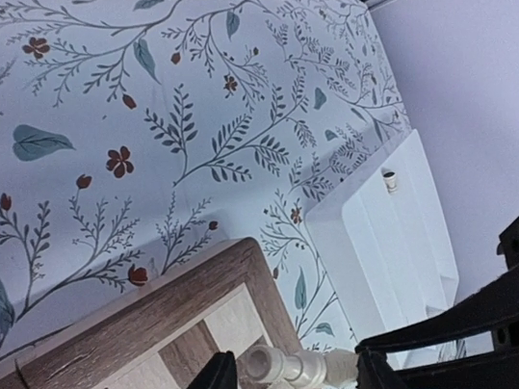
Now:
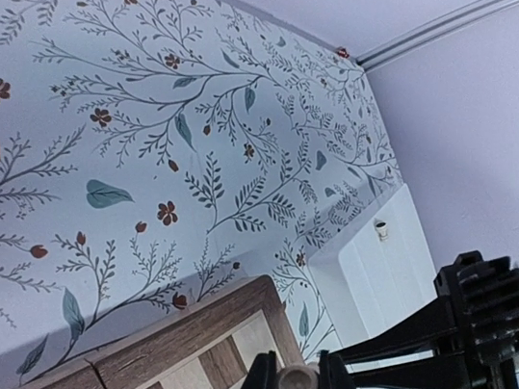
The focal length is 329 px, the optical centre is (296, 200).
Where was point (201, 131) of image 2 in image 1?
[168, 59]
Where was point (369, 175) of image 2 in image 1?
[375, 119]
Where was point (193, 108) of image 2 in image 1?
[158, 33]
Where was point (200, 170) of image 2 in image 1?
[166, 107]
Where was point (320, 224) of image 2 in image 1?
[319, 173]
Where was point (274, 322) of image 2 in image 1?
[262, 297]
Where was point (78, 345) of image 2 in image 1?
[9, 341]
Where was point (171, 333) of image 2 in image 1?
[119, 324]
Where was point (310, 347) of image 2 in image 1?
[308, 321]
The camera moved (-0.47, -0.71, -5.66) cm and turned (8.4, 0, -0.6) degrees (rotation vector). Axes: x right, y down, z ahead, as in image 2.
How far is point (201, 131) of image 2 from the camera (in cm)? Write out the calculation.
Same point in image 1: (168, 59)
Lens distortion: too large to triangulate
Depth by eye ≈ 25.7 cm
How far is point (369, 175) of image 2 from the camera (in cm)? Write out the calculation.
Same point in image 1: (375, 119)
Lens distortion: small
Corrected for the turn = (375, 119) rotated by (-8.4, 0, 0.6) degrees = (374, 170)
Disparity in x = 374 − 369 = 5 px, too small to triangulate
Depth by eye ≈ 48.6 cm
